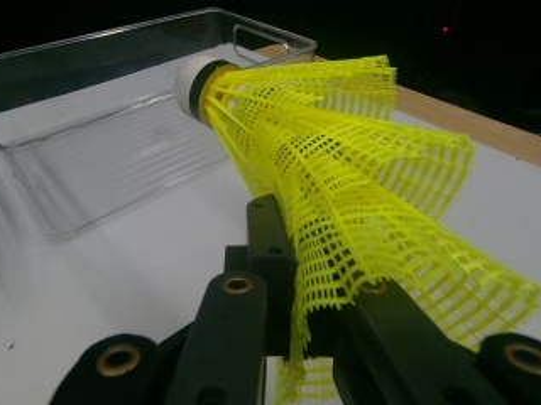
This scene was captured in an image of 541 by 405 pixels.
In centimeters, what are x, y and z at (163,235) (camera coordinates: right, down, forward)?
(-7.5, 2.3, 25.2)

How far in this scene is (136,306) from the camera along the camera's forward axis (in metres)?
0.21

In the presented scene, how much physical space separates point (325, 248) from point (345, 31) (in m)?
1.50

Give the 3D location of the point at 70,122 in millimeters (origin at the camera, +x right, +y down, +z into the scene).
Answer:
(-205, -82, 364)

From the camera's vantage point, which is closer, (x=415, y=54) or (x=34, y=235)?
(x=34, y=235)

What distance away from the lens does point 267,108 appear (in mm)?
121

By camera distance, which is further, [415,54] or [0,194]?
[415,54]

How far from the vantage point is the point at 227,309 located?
64mm

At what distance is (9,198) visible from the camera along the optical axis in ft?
0.90

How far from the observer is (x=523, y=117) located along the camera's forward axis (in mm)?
1529

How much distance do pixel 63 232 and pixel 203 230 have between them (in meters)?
0.10

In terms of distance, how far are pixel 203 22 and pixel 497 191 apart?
334 millimetres

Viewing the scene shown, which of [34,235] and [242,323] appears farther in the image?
[34,235]

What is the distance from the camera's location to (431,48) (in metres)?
1.69

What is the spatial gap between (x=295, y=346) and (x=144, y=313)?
0.15m

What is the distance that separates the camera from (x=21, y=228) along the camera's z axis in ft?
0.82

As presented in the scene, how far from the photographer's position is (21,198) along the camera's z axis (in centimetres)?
27.4

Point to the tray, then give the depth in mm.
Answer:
[97,144], 226 mm
